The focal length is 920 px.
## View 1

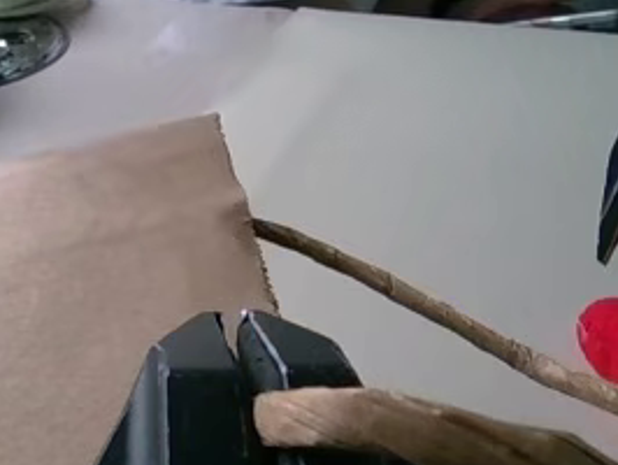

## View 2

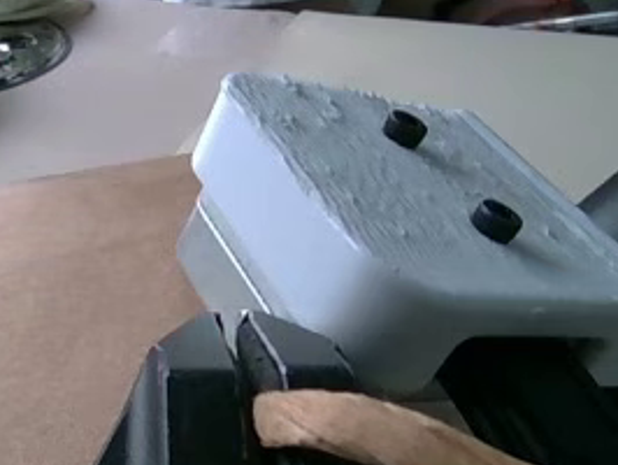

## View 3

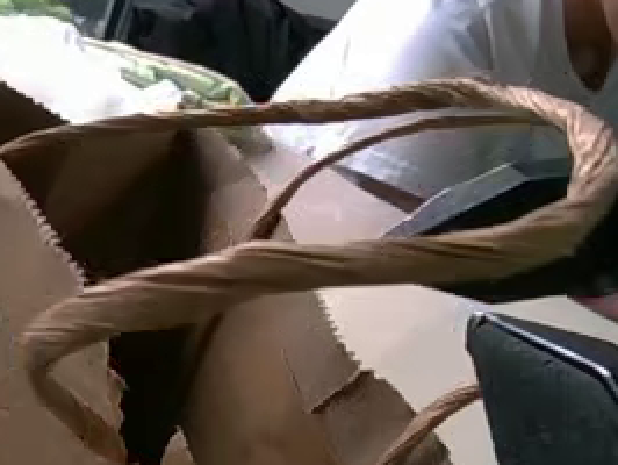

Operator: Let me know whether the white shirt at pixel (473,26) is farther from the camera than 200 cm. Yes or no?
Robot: No
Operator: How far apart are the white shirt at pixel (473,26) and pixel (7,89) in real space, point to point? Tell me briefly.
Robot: Just about 78.9 cm.
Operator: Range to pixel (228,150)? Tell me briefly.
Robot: Looks like 21.4 cm.
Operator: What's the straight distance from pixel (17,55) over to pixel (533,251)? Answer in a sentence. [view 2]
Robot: It comes to 58.6 cm.
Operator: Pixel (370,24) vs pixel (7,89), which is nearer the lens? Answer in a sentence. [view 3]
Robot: Pixel (7,89) is nearer the lens.
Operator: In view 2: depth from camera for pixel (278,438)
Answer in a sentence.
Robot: Its depth is about 6.8 cm.
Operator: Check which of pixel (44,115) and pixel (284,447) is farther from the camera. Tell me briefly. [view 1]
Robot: pixel (44,115)
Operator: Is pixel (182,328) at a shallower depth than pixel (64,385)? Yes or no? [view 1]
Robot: Yes
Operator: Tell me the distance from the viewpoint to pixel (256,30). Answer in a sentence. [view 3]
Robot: It's roughly 109.1 cm from the lens.
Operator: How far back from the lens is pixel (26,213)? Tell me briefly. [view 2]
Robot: About 20.2 cm.
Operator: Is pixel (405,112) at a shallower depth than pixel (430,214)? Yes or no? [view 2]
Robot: No
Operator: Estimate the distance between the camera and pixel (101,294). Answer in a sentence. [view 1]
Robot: It's about 15.0 cm away.
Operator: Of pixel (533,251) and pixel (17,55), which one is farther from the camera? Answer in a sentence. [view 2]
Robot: That would be pixel (17,55).
